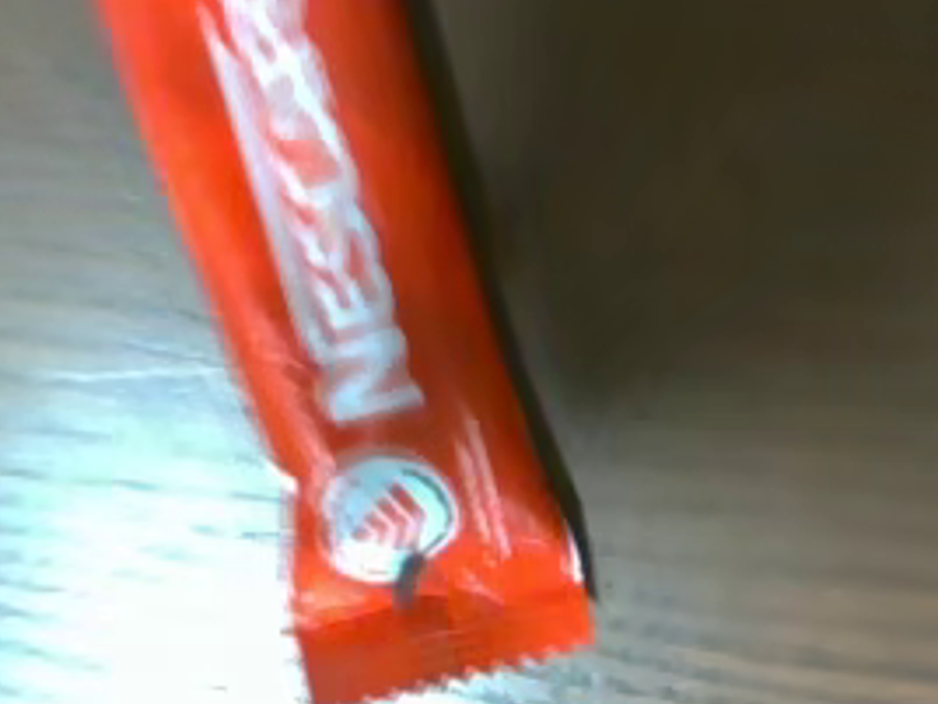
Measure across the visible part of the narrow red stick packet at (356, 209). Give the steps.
Physical size ~ 2.7 cm
Opposite edges: (198, 260), (454, 178)
Apparent size = sqrt((454 - 198)**2 + (260 - 178)**2) = 269 px
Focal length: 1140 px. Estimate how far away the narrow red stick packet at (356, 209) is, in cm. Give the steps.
Distance = focal length * physical size / apparent size = 1140 * 2.7 / 269 = 11.4 cm
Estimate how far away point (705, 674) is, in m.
0.134
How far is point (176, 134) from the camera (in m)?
0.113
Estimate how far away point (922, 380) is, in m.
0.122
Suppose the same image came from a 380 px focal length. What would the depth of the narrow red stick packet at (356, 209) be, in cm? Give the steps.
Distance = focal length * physical size / apparent size = 380 * 2.7 / 269 = 3.8 cm
